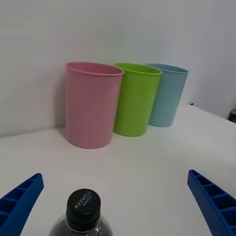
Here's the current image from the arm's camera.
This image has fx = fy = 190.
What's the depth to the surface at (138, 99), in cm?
62 centimetres
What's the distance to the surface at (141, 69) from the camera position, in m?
0.72 metres
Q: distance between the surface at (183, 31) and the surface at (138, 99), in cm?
44 centimetres
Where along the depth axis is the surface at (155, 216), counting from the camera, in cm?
37 centimetres
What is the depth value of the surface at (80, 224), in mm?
163 millimetres
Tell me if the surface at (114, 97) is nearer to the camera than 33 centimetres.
No
